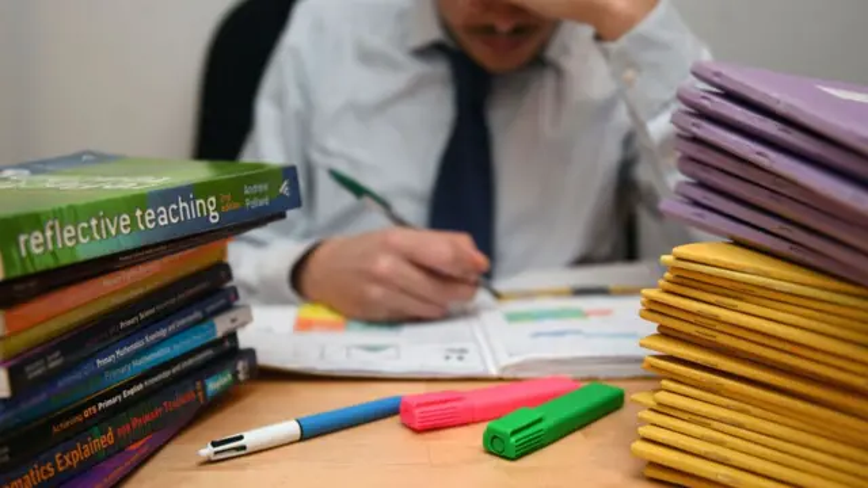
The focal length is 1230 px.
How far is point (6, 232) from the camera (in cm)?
64.3
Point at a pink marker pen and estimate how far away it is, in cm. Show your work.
Position in the image: (479, 403)
Edge pixels: (402, 416), (581, 384)
Size in pixels = √((581 - 402)² + (416 - 384)²) = 182 px
True size ≈ 11.9 cm
Depth = focal length · true size / size in pixels = 1230 · 11.9 / 182 = 80.4 cm
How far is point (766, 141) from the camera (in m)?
0.70
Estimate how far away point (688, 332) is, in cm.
71.8
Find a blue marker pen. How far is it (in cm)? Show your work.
Position in the image: (300, 429)
Edge pixels: (200, 454), (400, 403)
Size in pixels = √((400 - 200)² + (454 - 403)²) = 206 px
True size ≈ 13.1 cm
Depth = focal length · true size / size in pixels = 1230 · 13.1 / 206 = 78.2 cm
